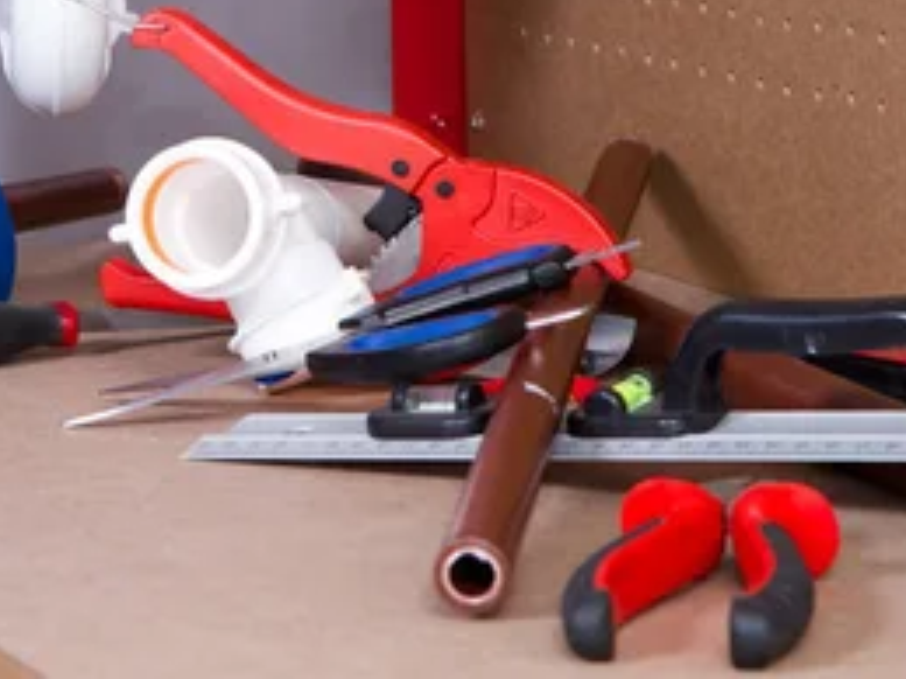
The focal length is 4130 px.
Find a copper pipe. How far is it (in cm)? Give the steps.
Location: (533, 411)
Edge pixels: (456, 607), (634, 141)
Span in pixels = √((634 − 456)² + (607 − 141)²) = 499 px
True span ≈ 14.7 cm
Depth = focal length × true span / span in pixels = 4130 × 14.7 / 499 = 121.7 cm
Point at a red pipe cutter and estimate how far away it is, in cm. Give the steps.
Location: (365, 155)
Edge pixels: (134, 43), (624, 260)
Span in pixels = √((624 − 134)² + (260 − 43)²) = 536 px
True span ≈ 18.8 cm
Depth = focal length × true span / span in pixels = 4130 × 18.8 / 536 = 144.9 cm
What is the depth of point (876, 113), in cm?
155.0
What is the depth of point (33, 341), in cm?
145.5
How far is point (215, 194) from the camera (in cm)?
141.0
